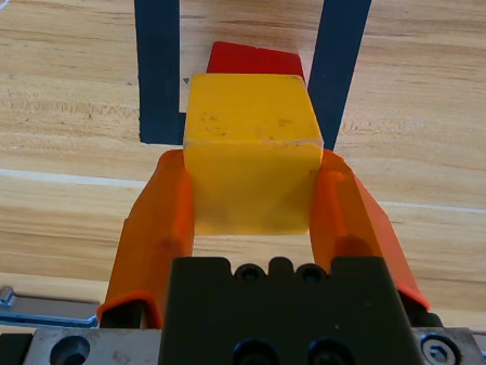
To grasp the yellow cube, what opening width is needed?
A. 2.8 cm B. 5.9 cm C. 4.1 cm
C

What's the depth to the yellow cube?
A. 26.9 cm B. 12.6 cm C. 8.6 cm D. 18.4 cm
B

